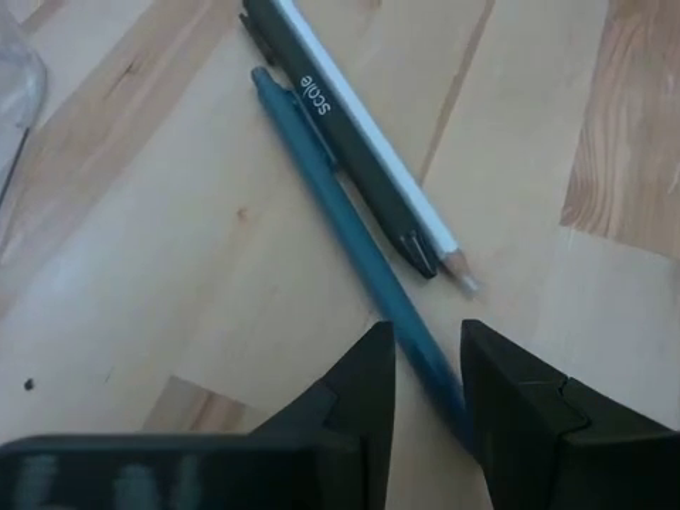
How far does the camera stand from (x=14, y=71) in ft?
0.605

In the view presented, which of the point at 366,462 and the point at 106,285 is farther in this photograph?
the point at 106,285

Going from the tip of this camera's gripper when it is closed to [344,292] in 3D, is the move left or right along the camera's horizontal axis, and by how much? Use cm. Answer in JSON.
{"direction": "left", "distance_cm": 1.9}

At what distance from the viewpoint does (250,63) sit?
0.178m

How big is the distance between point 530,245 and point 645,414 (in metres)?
0.053

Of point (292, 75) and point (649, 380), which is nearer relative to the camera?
point (649, 380)

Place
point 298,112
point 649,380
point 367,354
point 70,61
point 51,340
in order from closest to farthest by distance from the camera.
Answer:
1. point 367,354
2. point 649,380
3. point 51,340
4. point 298,112
5. point 70,61

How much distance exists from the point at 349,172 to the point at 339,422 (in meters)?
0.097

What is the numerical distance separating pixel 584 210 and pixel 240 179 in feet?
0.359

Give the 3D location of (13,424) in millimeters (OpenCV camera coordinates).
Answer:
(-82, 43, 123)

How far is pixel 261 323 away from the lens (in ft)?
0.424

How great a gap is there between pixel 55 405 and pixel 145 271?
0.134 ft

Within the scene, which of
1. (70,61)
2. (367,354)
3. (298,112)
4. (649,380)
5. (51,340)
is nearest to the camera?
(367,354)

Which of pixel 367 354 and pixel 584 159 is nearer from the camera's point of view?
pixel 367 354

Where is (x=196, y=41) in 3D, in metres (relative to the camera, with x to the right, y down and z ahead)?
(-0.056, -0.084, 0.186)

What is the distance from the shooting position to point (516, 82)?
6.38 inches

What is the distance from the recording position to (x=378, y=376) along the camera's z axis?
0.256ft

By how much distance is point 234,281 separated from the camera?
0.136m

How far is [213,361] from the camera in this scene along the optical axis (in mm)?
126

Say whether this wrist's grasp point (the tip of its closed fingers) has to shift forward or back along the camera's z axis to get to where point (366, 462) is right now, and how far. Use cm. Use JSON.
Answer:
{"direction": "back", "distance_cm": 4.7}

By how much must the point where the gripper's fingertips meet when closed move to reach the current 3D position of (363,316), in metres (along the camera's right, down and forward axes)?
(-0.014, -0.002, 0.020)

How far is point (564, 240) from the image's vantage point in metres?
0.132

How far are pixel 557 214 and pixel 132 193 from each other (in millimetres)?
135

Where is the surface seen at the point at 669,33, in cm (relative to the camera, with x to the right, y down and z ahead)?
(12.9, -8.7, 16.8)

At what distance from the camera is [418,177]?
14.7cm

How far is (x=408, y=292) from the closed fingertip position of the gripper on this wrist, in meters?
0.023

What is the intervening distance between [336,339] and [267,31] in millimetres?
121
